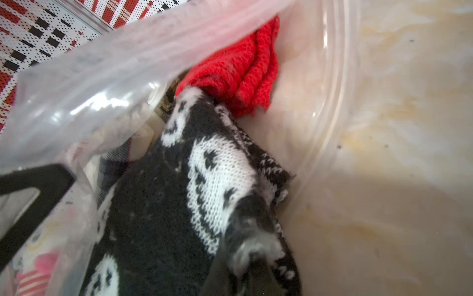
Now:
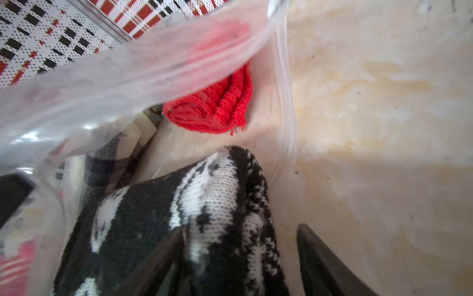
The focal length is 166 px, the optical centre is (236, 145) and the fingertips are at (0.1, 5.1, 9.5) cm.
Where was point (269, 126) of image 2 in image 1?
[296, 103]
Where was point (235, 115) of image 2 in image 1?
[259, 92]
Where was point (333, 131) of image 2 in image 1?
[383, 91]
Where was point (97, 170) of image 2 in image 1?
[110, 172]
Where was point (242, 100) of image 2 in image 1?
[267, 78]
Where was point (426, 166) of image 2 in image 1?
out of view
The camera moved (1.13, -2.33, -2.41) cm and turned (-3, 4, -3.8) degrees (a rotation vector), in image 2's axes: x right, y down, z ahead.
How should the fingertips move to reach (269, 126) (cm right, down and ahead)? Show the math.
Match in image 1: (296, 103)
Lens distortion: small
With the camera's turn undone = (296, 103) rotated by (3, -4, 3.8) degrees = (287, 98)
Parallax in y = 98 - 126 = -28 px
Pixels from centre = 98 - 145 = -47 px
Depth = (focal length * move down - pixels from centre * move ahead) / parallax = (166 * (-2.33) - (-47) * (-2.41)) / (-28) = (-386.78 - 113.27) / (-28) = -500.05 / (-28) = 17.9 cm
Right of the camera = (x - centre x) * depth / focal length = (269 - 236) * 17.9 / 166 = 3.6 cm
Down from the camera = (y - centre y) * depth / focal length = (126 - 145) * 17.9 / 166 = -2.0 cm
Offset = (right, down, depth) - fingertips = (3.6, -2.0, 17.9) - (0.1, 5.1, 9.5) = (3.5, -7.1, 8.4) cm
Between the fingers? no
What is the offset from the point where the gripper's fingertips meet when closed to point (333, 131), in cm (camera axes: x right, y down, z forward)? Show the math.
Match in image 1: (383, 91)
Lens distortion: small
With the camera's turn undone = (383, 91) rotated by (3, -4, 3.8) degrees = (369, 94)
Parallax in y = 94 - 131 = -37 px
Pixels from centre = 94 - 145 = -51 px
Depth = (focal length * move down - pixels from centre * move ahead) / parallax = (166 * (-2.33) - (-51) * (-2.41)) / (-37) = (-386.78 - 122.91) / (-37) = -509.69 / (-37) = 13.8 cm
Right of the camera = (x - centre x) * depth / focal length = (333 - 236) * 13.8 / 166 = 8.1 cm
Down from the camera = (y - centre y) * depth / focal length = (131 - 145) * 13.8 / 166 = -1.2 cm
Offset = (right, down, depth) - fingertips = (8.1, -1.2, 13.8) - (0.1, 5.1, 9.5) = (8.0, -6.3, 4.3) cm
Between the fingers? no
